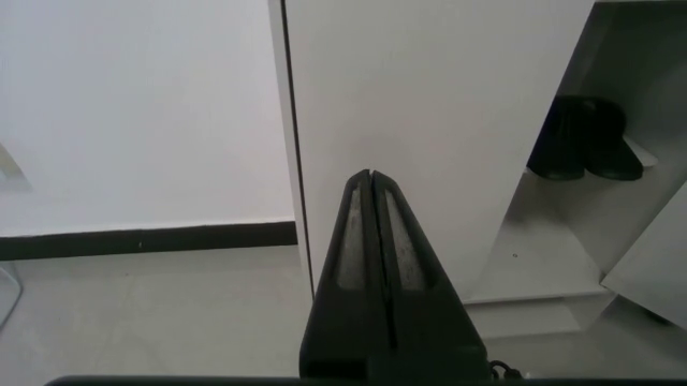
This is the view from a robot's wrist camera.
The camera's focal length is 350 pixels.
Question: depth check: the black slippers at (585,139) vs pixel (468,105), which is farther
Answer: the black slippers at (585,139)

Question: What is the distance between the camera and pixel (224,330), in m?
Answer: 0.639 m

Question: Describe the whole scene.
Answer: A dark gripper points toward a white cabinet standing on a light-coloured floor. On the right, part of the cabinet is open and shows dark footwear inside. On the left is a white wall with a dark baseboard along its bottom.

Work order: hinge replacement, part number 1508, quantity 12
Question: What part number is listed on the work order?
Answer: The part number listed is 1508.

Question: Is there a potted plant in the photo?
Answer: No, there isn't.

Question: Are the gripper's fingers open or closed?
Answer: The gripper looks closed, with its two fingers together.

